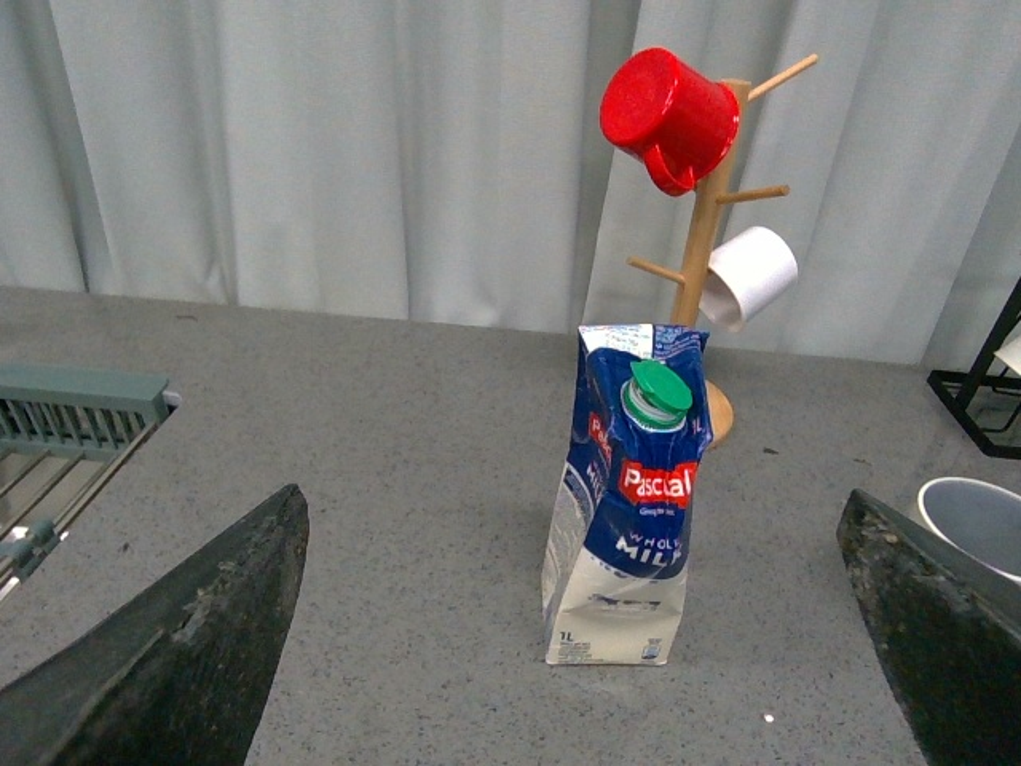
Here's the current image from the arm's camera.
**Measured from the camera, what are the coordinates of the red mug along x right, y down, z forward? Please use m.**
[0.105, -0.174, 0.403]

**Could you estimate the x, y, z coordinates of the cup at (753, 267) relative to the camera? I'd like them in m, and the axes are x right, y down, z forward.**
[0.200, -0.103, 0.522]

